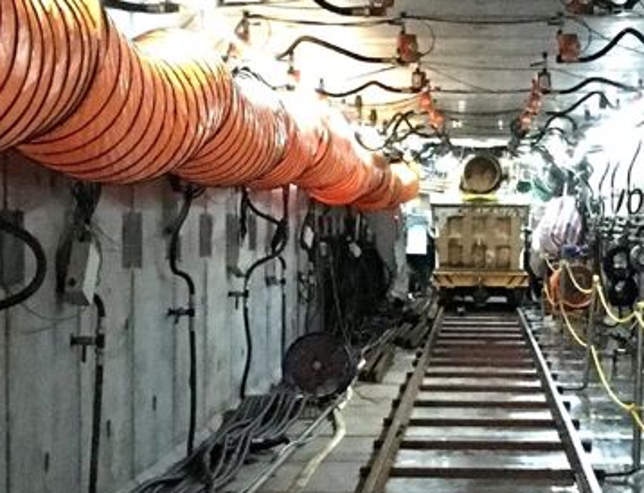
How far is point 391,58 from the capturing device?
1359cm

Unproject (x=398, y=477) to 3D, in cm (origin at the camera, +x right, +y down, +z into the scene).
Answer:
(60, 183, 933)

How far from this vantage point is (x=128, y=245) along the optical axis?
8.28 metres

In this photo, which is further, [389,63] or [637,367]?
[389,63]

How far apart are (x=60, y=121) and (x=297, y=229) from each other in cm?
1210

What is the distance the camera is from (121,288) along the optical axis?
8198 mm

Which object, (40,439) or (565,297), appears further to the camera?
(565,297)

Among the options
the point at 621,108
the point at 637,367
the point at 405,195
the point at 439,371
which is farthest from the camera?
the point at 405,195

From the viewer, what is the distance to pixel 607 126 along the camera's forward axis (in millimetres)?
21571

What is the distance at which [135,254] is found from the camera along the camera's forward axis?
27.7ft

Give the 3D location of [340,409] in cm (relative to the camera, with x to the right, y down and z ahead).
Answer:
(20, 173, 1252)

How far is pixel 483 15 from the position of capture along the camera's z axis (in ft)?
37.4

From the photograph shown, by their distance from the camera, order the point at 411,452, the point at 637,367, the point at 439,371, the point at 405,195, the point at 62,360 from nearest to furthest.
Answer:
the point at 62,360 < the point at 637,367 < the point at 411,452 < the point at 439,371 < the point at 405,195

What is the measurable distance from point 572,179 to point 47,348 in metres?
23.1

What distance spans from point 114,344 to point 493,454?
3.83 m

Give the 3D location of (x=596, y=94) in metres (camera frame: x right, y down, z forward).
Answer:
(4.00, -2.22, 17.29)

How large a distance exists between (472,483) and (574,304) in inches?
473

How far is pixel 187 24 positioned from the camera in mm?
10503

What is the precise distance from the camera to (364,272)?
21388 mm

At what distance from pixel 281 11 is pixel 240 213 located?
220 centimetres

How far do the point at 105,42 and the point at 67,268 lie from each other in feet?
7.05

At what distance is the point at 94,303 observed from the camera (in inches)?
292

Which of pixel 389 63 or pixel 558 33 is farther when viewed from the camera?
pixel 389 63
